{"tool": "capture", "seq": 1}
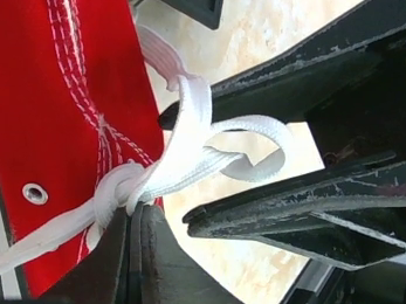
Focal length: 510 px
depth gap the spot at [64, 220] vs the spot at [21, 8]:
3 cm
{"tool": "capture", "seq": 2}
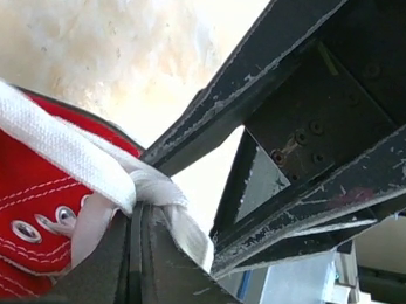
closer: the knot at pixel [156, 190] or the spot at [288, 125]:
The knot at pixel [156, 190]
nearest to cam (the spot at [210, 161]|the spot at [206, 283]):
The spot at [206, 283]
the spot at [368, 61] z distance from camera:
17 cm
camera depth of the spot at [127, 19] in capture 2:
25 cm
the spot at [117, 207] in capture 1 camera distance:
14 cm
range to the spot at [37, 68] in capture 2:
19 cm
